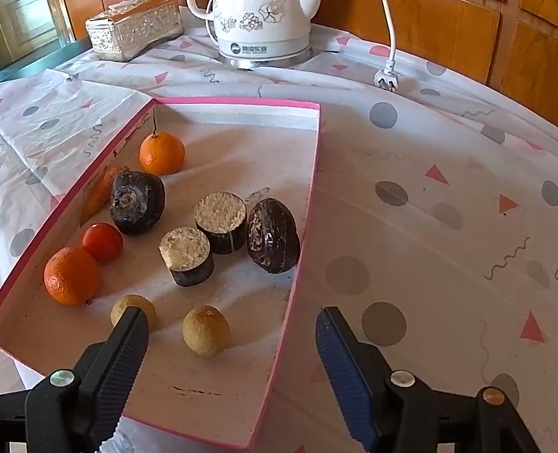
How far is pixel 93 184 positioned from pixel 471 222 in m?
0.33

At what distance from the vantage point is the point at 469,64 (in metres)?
0.40

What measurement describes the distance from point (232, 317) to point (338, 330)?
108 mm

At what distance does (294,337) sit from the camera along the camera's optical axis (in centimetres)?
19.1

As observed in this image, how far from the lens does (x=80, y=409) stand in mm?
60

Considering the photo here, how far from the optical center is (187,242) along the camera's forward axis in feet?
0.67

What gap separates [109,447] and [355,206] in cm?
24.3

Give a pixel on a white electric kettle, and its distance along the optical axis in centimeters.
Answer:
(261,4), 38.4 centimeters

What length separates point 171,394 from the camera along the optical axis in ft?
0.53

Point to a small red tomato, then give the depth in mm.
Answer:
(103, 242), 209 mm

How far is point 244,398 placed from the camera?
0.536 feet

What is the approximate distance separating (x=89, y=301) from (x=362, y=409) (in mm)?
195

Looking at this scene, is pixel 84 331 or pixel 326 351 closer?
pixel 326 351

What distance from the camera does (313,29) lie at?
0.50 meters

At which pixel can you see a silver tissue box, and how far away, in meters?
(134, 24), 0.502 meters

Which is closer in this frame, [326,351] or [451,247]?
[326,351]

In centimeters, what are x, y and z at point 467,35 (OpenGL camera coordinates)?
(28.4, 26.9, -36.9)

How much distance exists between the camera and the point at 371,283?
0.22 m

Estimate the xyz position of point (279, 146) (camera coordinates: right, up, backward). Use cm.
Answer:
(0.1, 7.7, -31.3)

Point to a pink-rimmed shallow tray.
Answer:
[306,191]
